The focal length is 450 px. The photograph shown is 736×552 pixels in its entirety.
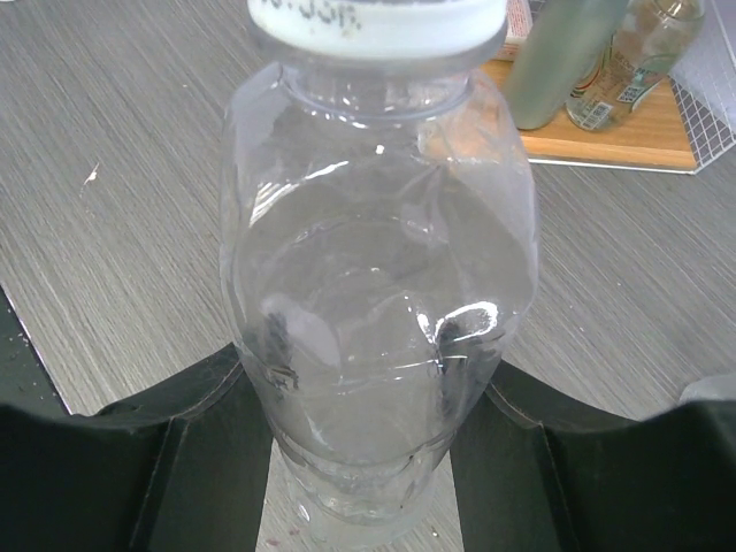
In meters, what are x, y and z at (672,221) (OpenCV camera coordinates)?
(0.307, -0.055, 0.453)

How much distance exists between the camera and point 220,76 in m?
0.449

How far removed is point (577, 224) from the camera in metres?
0.436

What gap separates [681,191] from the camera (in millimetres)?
468

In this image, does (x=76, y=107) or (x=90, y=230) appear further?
(x=76, y=107)

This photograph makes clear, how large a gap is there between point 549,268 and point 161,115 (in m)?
0.391

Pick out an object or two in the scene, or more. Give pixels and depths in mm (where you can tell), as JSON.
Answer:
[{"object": "clear ribbed bottle", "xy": [380, 230]}, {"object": "table", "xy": [115, 230], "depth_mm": 376}, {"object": "capped bottle", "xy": [380, 288]}]

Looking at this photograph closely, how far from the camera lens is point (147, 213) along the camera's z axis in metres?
0.385

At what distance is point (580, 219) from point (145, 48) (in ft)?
1.530

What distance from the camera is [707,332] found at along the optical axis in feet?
1.346

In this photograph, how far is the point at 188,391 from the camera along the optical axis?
0.085m

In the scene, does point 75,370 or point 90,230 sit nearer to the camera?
point 75,370

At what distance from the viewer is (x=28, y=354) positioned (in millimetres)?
332

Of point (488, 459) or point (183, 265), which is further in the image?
point (183, 265)

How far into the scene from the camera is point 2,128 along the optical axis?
0.398m

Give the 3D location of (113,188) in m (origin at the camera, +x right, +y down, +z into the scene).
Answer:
(-0.224, -0.077, 0.390)

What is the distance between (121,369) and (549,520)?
1.142 ft

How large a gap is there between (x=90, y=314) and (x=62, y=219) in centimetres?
9.1
